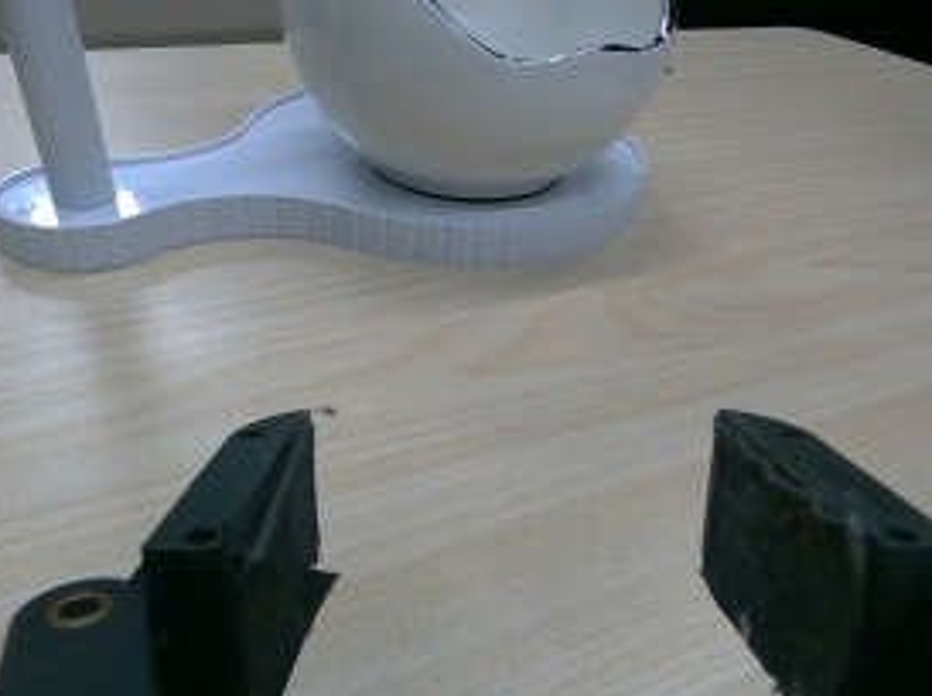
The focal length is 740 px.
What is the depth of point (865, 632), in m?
0.07
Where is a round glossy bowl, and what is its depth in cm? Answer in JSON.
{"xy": [483, 87], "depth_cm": 22.0}
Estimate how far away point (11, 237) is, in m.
0.23
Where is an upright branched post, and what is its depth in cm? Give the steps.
Position in the image: (56, 104)
Edge pixels: (25, 109), (92, 94)
Size in the image = √((92 - 25)² + (109 - 94)²) = 69 px
True size ≈ 2.0 cm
Depth = focal length · true size / size in the image = 740 · 2.0 / 69 = 21.4 cm
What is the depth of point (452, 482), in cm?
17.8
